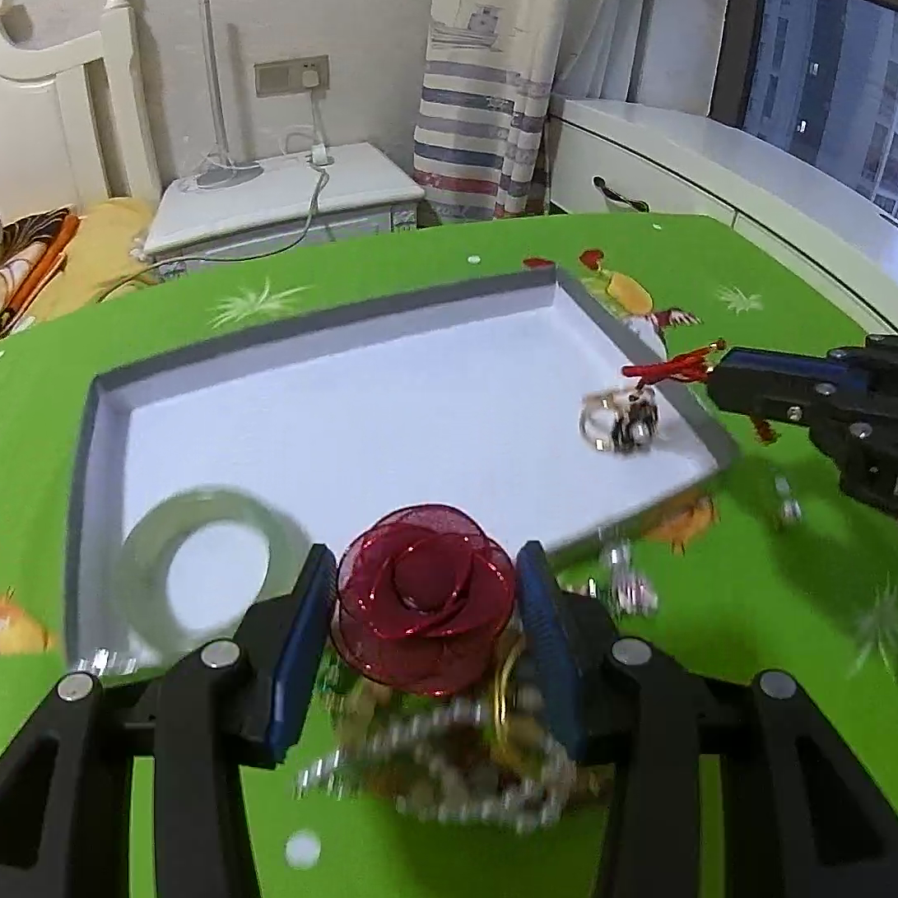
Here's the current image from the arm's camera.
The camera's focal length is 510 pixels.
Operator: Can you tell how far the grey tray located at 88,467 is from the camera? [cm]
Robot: around 20.4 cm
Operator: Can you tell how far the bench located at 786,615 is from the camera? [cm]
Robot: around 17.9 cm
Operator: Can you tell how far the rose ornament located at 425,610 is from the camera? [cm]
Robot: around 10.5 cm
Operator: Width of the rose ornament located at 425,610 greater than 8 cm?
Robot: no
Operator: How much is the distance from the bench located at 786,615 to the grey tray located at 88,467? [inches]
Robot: around 13.2 in
